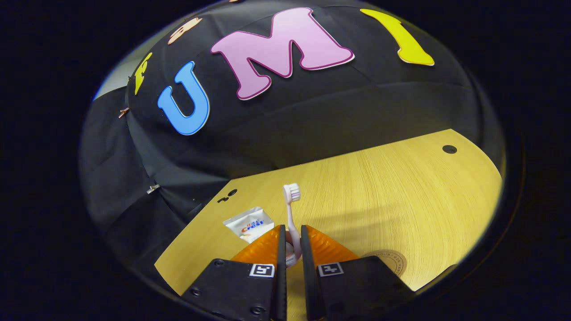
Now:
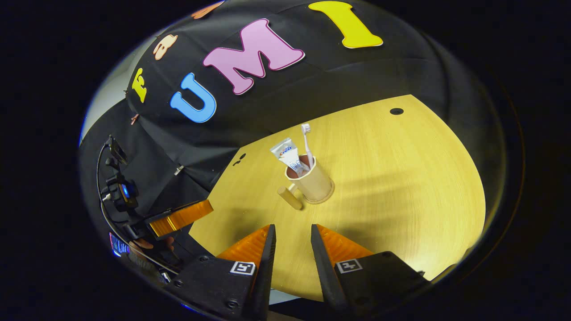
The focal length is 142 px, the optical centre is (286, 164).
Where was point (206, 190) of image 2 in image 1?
[182, 220]
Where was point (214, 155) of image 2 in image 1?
[197, 183]
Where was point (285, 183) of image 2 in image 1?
hidden
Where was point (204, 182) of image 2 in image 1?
[180, 211]
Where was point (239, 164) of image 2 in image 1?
[226, 202]
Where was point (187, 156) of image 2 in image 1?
[165, 174]
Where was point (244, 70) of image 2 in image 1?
[262, 64]
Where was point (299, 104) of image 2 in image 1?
[330, 129]
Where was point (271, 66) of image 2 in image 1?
[304, 63]
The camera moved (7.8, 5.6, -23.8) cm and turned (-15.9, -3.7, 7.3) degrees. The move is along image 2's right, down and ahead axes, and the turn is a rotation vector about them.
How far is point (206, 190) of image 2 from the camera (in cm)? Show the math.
Match in image 1: (182, 220)
Lens distortion: too large to triangulate
Depth ≈ 123.0 cm
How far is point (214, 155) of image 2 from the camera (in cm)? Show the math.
Match in image 1: (197, 183)
Lens distortion: too large to triangulate
Depth ≈ 102.3 cm
